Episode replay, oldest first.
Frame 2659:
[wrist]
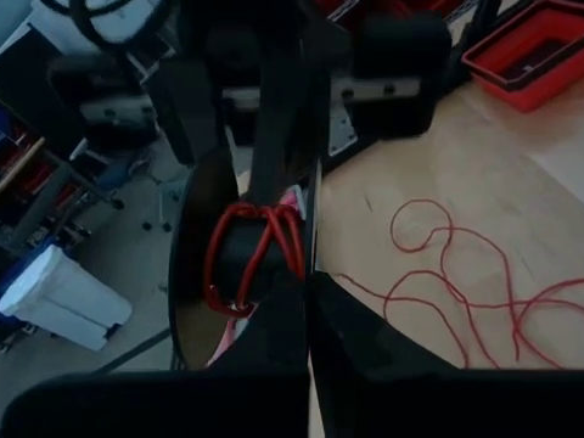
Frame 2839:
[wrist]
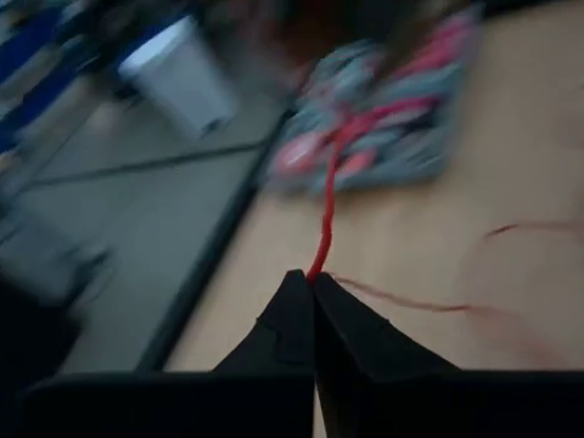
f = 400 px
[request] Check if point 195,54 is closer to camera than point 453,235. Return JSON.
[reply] {"estimate": false}
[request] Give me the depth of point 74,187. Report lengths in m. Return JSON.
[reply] {"estimate_m": 3.37}
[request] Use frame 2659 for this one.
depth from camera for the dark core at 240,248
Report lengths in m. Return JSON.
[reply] {"estimate_m": 0.12}
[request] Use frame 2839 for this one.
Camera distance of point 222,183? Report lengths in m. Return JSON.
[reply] {"estimate_m": 2.15}
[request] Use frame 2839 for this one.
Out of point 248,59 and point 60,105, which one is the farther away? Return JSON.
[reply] {"estimate": "point 60,105"}
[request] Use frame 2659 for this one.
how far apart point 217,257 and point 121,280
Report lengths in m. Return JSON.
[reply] {"estimate_m": 3.10}
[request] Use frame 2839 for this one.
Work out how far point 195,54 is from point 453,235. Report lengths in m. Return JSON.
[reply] {"estimate_m": 2.32}
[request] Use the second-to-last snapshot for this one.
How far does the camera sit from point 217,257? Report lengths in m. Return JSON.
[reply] {"estimate_m": 0.12}
